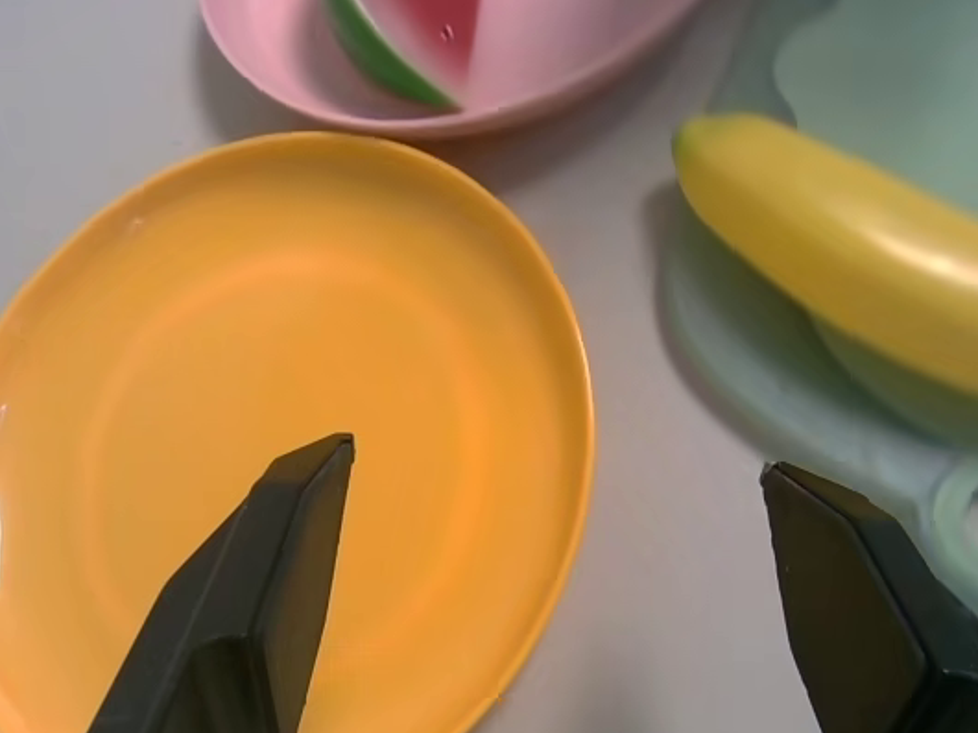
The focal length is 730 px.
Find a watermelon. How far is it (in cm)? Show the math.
Position in the image: (410, 36)
Edges: (345, 48), (471, 48)
Span in the image = 471 − 345 = 126 px
Real span ≈ 4.1 cm
Distance from the camera = focal length × real span ÷ span in the image = 730 × 4.1 ÷ 126 = 23.8 cm
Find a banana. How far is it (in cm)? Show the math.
Position in the image: (975, 303)
Edges: (856, 337), (918, 191)
Span in the image = √((918 − 856)² + (337 − 191)²) = 159 px
Real span ≈ 3.5 cm
Distance from the camera = focal length × real span ÷ span in the image = 730 × 3.5 ÷ 159 = 16.1 cm
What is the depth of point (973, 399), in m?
0.18
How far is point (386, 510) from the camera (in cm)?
21.1
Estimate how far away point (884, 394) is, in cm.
18.4
